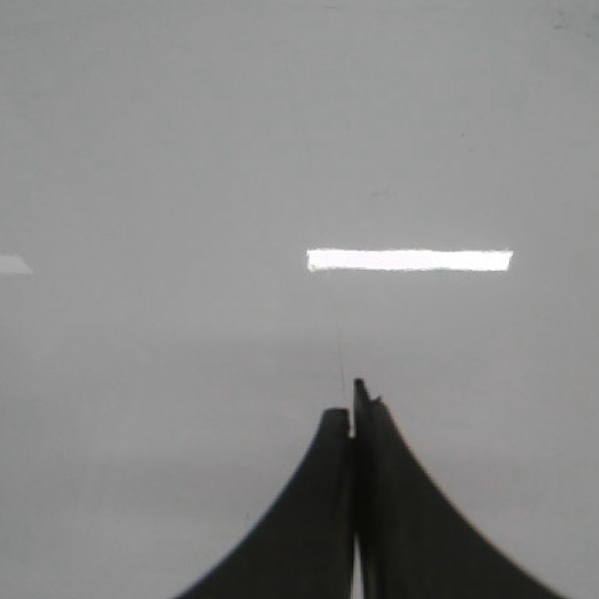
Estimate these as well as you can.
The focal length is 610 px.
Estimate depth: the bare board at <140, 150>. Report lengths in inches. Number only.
12.5
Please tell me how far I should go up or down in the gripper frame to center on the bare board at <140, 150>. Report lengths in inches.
up by 1.0
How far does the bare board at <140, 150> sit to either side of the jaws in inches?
left by 4.3
